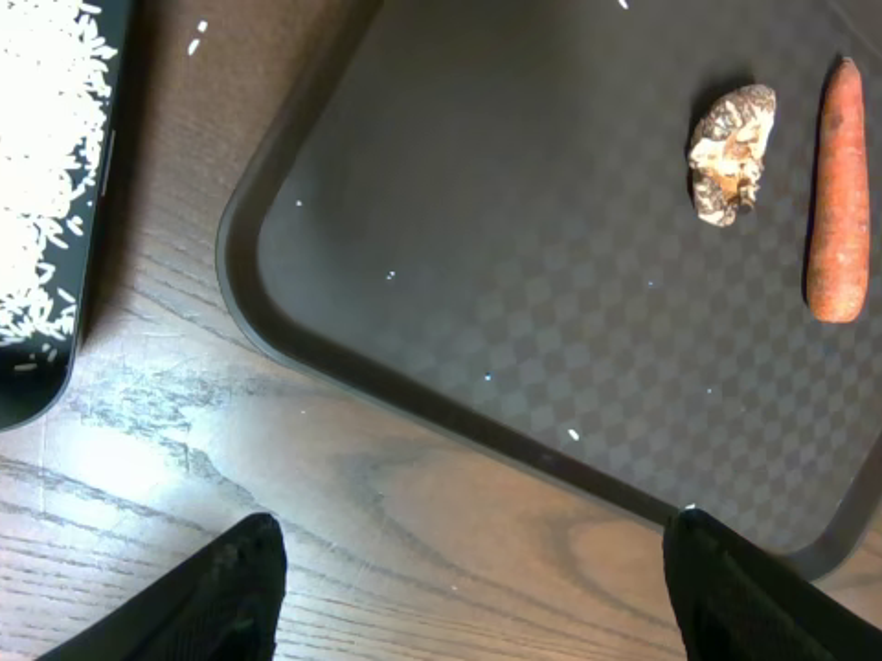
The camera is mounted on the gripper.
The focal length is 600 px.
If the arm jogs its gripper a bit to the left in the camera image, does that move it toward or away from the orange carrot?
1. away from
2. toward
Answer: 1.
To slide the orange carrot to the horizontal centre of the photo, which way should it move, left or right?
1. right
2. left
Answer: 2.
